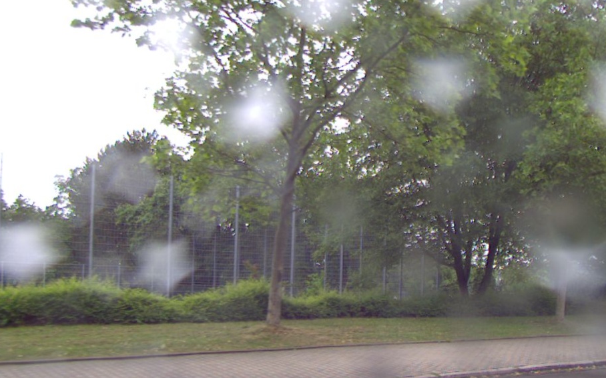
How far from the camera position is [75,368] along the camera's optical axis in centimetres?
929

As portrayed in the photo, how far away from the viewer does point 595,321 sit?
772 inches

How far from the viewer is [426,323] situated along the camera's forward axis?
1706 cm

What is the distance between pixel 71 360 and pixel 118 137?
42912 mm

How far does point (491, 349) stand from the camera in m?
13.1

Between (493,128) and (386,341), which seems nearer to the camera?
(386,341)

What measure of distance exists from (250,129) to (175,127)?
7.20 feet

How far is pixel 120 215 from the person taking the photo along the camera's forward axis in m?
46.9

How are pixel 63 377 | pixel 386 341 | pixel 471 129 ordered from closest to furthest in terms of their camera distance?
1. pixel 63 377
2. pixel 386 341
3. pixel 471 129

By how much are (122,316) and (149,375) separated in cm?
624

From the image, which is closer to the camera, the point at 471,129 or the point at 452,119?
the point at 452,119

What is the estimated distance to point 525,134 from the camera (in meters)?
20.8

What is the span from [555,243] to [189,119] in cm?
1412

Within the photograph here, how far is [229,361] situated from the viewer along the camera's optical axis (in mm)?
10344

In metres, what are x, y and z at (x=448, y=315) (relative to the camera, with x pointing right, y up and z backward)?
(4.35, -3.63, -19.46)

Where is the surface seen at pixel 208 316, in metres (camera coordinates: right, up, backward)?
(-2.34, -3.03, -15.99)

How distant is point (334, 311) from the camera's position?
62.4 feet

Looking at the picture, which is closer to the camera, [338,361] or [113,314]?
[338,361]

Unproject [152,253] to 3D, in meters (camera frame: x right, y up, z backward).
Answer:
(-10.45, -4.27, -45.30)

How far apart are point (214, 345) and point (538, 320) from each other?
1133cm

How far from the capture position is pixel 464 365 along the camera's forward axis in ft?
36.4

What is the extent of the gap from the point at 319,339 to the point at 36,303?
646 cm

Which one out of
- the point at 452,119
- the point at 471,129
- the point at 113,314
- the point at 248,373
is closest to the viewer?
the point at 248,373
